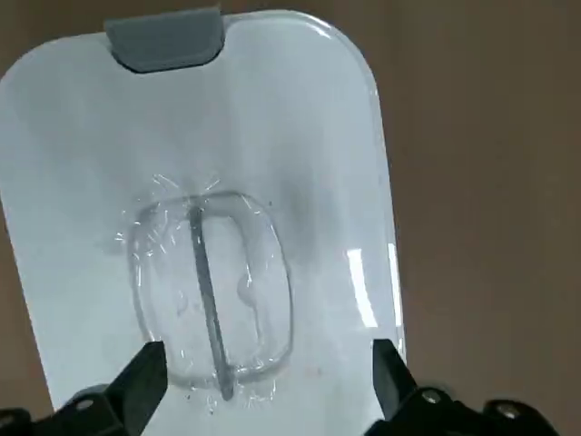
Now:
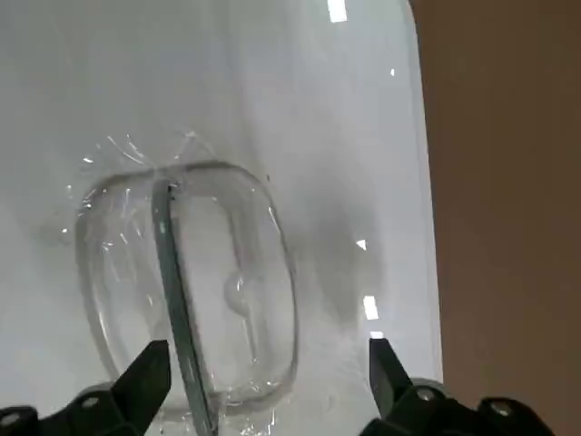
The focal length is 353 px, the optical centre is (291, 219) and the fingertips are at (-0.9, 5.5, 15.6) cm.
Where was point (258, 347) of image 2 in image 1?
[263, 331]
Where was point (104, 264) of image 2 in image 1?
[147, 265]
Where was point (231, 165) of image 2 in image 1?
[242, 194]
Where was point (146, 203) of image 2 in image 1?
[181, 221]
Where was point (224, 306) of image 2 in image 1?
[237, 298]
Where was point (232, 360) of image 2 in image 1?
[242, 340]
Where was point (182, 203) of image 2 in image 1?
[206, 221]
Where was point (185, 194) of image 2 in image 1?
[209, 215]
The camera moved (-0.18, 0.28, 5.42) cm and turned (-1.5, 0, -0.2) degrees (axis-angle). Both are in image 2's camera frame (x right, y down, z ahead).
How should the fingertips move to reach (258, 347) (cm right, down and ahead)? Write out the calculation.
In image 1: (263, 331)
Lens distortion: small
Without the rotation = (263, 331) rotated by (1.5, 0, 0.2) degrees = (263, 321)
Parallax in y = 321 − 347 = -26 px
Pixels from centre = 321 − 219 = 102 px
Depth = (focal length × move down − pixels from centre × move ahead) / parallax = (353 × 0.28 − 102 × 5.42) / (-26) = (98.84 − 552.84) / (-26) = -454 / (-26) = 17.5 cm
Right of the camera = (x − centre x) × depth / focal length = (258 − 291) × 17.5 / 353 = -1.6 cm
Down from the camera = (y − centre y) × depth / focal length = (347 − 219) × 17.5 / 353 = 6.3 cm
Offset = (right, down, depth) − fingertips = (-1.6, 6.3, 17.5) − (-0.9, 5.5, 15.6) = (-0.7, 0.8, 1.9) cm
Between the fingers? no
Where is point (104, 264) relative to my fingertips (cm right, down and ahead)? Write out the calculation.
In image 1: (147, 265)
Lens distortion: small
Without the rotation = (147, 265) rotated by (1.5, 0, 0.2) degrees = (147, 255)
Parallax in x = 147 − 104 = 43 px
Pixels from centre = 147 − 291 = -144 px
Depth = (focal length × move right − pixels from centre × move ahead) / parallax = (353 × (-0.18) − (-144) × 5.42) / 43 = (-63.54 − (-780.48)) / 43 = 716.94 / 43 = 16.7 cm
Right of the camera = (x − centre x) × depth / focal length = (104 − 291) × 16.7 / 353 = -8.8 cm
Down from the camera = (y − centre y) × depth / focal length = (264 − 219) × 16.7 / 353 = 2.1 cm
Offset = (right, down, depth) − fingertips = (-8.8, 2.1, 16.7) − (-0.9, 5.5, 15.6) = (-7.9, -3.4, 1.1) cm
Between the fingers? no
